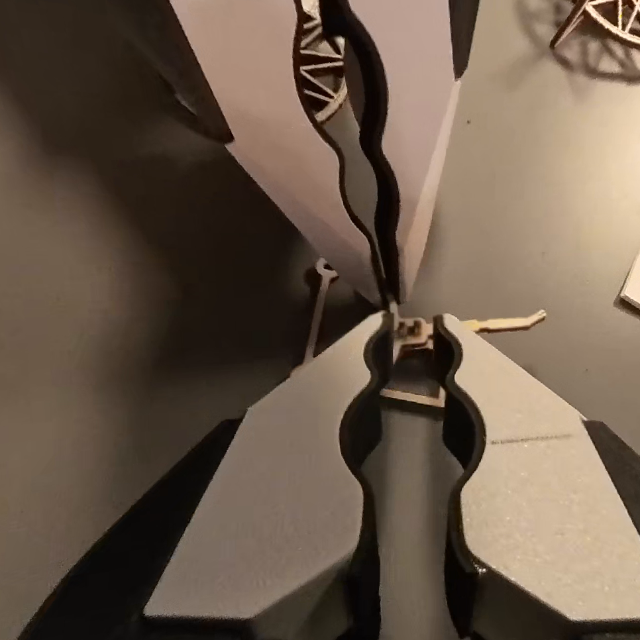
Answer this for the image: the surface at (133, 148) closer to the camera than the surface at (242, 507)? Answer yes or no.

no

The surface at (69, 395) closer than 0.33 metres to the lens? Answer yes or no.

yes

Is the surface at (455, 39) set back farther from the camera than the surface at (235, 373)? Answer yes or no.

no

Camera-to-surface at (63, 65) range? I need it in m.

0.209 metres

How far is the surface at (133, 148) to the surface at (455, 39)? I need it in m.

0.113 metres

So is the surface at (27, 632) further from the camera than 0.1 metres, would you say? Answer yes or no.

no

